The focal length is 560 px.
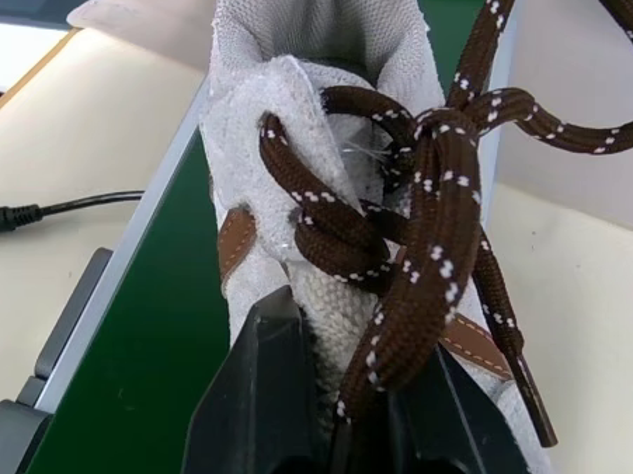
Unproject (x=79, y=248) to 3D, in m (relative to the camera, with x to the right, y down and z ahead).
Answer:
(-0.096, 0.005, 0.217)

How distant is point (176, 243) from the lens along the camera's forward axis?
13.8 cm

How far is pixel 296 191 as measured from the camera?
81mm

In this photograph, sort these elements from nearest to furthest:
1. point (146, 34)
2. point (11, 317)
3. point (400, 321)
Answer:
1. point (400, 321)
2. point (11, 317)
3. point (146, 34)

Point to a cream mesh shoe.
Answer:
(309, 108)

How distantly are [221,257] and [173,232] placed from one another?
32mm

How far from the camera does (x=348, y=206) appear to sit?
8.0cm

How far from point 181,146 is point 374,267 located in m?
0.095

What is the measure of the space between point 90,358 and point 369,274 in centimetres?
7.6

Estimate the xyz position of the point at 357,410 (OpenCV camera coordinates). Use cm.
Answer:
(0.5, 2.1, 6.6)

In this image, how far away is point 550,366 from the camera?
0.191 meters

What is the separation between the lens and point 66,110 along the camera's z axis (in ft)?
0.849

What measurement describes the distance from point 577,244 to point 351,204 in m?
0.166

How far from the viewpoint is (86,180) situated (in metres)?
0.235

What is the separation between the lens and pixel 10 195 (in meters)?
0.230

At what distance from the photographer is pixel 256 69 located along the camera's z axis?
0.318ft

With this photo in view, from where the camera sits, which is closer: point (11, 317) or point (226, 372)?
point (226, 372)

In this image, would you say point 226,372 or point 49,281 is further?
point 49,281
